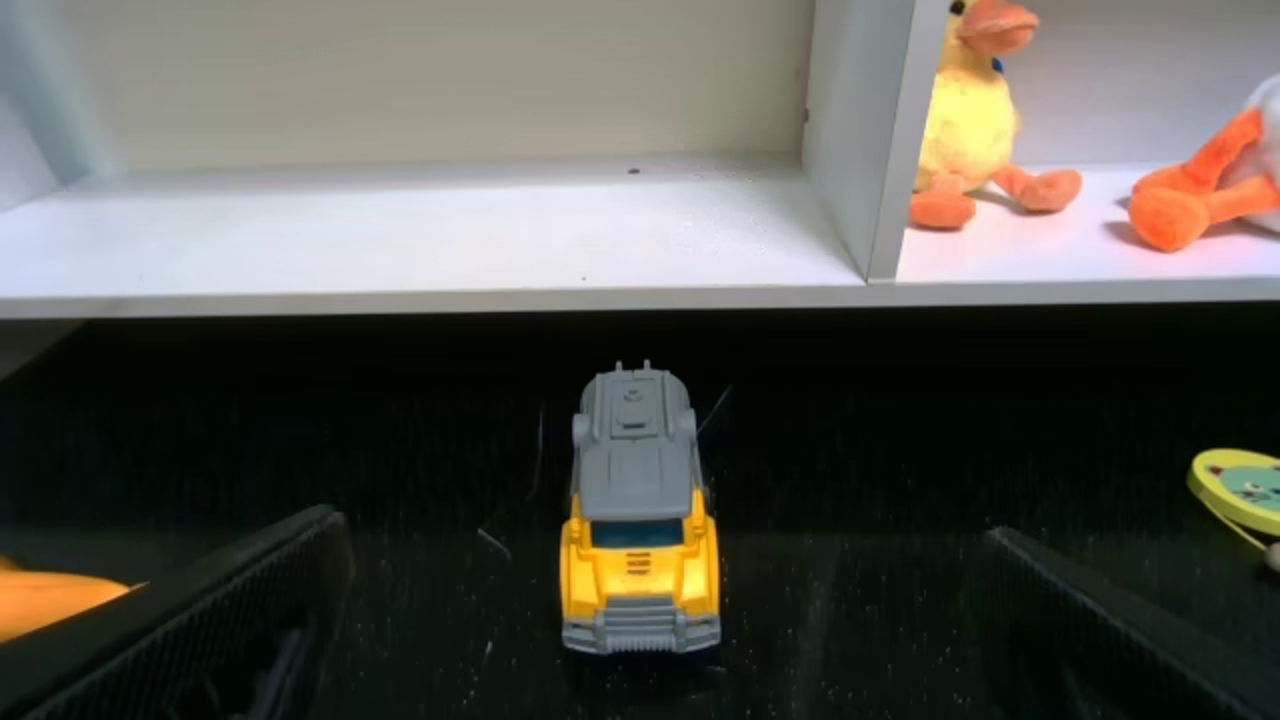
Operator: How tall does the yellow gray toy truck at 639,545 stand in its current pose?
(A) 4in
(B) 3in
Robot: B
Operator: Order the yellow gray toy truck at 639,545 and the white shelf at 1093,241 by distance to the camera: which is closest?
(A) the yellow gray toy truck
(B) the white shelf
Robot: A
